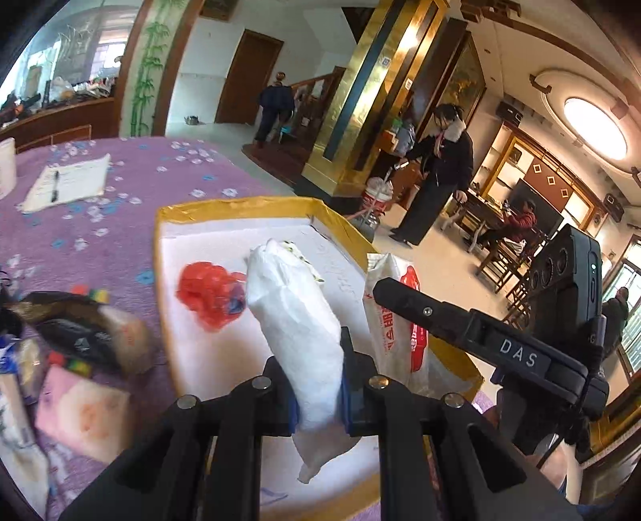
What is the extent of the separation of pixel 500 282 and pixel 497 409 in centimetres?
354.5

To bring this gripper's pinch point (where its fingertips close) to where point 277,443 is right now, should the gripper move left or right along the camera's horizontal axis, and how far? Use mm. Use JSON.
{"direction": "left", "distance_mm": 29}

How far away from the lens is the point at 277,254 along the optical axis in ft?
0.30

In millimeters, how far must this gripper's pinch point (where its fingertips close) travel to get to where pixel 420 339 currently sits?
67

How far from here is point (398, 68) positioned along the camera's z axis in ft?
4.67

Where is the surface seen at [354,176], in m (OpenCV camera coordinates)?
(0.315, -0.847, 2.120)

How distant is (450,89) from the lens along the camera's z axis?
229.2cm

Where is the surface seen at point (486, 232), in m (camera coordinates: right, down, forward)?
(2.547, -0.569, 3.109)

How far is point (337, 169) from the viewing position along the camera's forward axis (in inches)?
78.34

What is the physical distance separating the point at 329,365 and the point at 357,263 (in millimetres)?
243

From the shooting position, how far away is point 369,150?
78.37 inches

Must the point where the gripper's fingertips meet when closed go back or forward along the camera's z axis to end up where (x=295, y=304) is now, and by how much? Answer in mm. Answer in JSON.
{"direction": "back", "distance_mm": 51}

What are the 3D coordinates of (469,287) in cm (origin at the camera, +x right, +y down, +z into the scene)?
(162.0, 19.5, 231.3)

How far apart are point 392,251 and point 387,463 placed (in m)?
2.27

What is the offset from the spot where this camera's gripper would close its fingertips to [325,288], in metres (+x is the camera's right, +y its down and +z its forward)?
(0.007, -0.014, 0.142)

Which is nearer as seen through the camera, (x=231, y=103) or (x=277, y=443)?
(x=277, y=443)

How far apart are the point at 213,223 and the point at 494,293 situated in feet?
10.64

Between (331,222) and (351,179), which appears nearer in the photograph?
(331,222)

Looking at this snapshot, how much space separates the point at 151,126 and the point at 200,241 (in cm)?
121.9

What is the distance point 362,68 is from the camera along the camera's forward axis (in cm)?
151.0

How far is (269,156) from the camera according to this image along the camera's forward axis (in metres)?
2.74

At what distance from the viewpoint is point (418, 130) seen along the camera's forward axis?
2496mm

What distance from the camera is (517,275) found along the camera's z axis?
2.52 m

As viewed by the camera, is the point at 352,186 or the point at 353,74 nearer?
the point at 353,74

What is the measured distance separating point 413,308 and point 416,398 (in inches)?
2.63

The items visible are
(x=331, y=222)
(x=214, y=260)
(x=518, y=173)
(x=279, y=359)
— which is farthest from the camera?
(x=518, y=173)

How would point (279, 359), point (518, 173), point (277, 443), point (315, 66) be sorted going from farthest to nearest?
point (315, 66)
point (518, 173)
point (277, 443)
point (279, 359)
